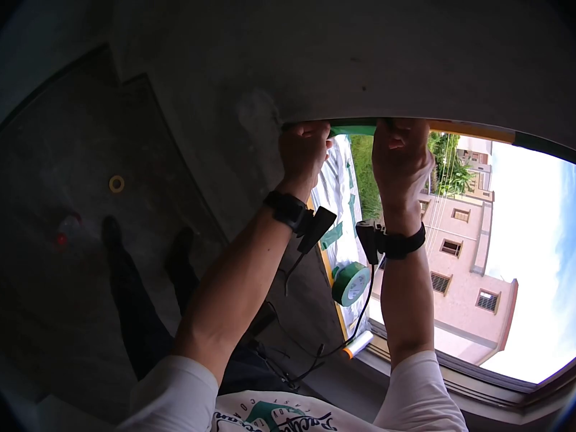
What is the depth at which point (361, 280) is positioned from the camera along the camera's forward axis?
604 mm

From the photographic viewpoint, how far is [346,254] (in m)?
0.565

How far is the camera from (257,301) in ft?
0.892

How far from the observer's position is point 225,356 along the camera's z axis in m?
0.228

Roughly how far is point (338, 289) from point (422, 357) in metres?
0.339

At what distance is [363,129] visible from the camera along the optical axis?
1.121ft

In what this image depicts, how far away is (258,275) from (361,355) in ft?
2.835

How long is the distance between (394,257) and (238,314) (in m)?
0.223

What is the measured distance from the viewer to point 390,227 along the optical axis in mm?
280

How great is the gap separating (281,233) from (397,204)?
155 mm

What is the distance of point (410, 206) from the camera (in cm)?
26.1

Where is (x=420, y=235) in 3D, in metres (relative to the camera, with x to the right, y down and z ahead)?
(0.185, 0.027, 0.269)

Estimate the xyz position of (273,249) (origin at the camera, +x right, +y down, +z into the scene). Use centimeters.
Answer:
(-1.8, 4.2, 27.6)

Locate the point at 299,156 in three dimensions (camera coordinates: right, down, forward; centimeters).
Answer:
(1.6, -8.3, 30.1)

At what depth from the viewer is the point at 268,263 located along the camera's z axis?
0.896ft

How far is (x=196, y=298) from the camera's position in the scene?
0.237 meters
